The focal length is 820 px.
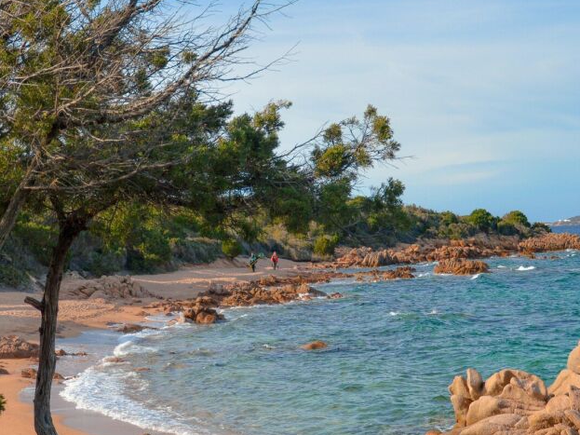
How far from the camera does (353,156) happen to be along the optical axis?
21.6ft

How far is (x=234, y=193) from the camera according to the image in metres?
6.59

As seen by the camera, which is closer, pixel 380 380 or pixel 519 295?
pixel 380 380

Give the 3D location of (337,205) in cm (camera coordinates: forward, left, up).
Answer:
(653, -37, 10)

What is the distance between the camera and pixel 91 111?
5.35 m

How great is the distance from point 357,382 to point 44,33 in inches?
724

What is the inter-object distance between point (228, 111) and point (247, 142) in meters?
0.29

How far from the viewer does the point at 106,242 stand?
7.75 metres

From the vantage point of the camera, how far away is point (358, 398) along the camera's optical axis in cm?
2086

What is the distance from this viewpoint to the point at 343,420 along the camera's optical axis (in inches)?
730

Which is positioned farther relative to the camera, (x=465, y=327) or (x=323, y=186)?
(x=465, y=327)

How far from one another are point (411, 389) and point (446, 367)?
3.23 meters

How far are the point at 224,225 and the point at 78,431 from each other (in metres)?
11.7

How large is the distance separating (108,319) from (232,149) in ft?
103

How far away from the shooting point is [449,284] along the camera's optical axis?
53.3 metres

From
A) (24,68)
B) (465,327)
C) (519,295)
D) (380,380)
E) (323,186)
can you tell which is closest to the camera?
(24,68)

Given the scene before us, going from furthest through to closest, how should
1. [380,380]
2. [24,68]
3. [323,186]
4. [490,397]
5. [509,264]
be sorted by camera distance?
1. [509,264]
2. [380,380]
3. [490,397]
4. [323,186]
5. [24,68]

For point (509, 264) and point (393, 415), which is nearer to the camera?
point (393, 415)

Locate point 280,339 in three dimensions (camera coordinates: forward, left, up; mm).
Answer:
(31144, 365, -4659)

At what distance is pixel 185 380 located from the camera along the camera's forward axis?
23.1 m

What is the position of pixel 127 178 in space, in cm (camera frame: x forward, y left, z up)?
(580, 116, 28)

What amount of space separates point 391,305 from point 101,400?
78.3 feet

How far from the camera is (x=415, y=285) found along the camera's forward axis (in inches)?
2105
